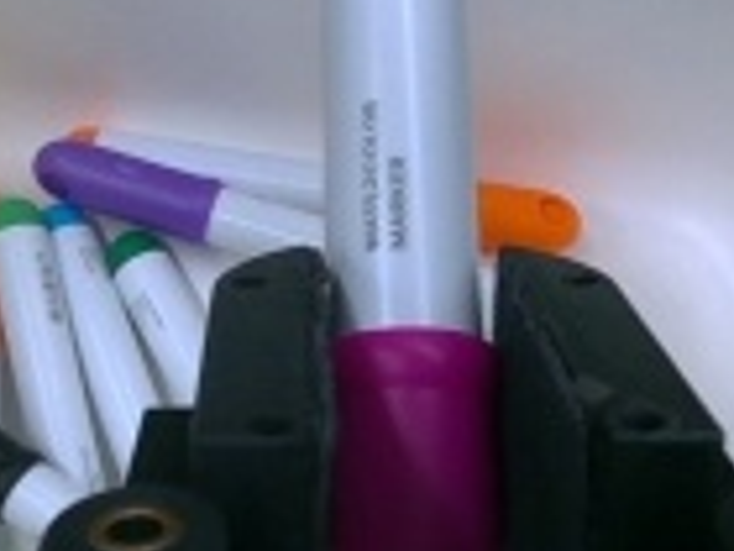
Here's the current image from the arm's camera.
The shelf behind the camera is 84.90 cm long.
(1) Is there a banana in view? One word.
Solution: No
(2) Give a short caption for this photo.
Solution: Gripper holding a marker
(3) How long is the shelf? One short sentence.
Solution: The shelf is 84.90 cm long.
(4) In this image, which is closer: pixel (280, 459) or the white marker at (395, 81)?
Solution: In the depth comparison of pixel (280, 459) and the white marker at (395, 81), the closer one is pixel (280, 459).
(5) Compute the depth difference, pixel (144, 128) minus pixel (406, 301).
Solution: The front-to-back separation from pixel (406, 301) back to pixel (144, 128) is 0.193 m.
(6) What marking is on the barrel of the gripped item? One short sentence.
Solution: It has small dark printed lettering running along its length.
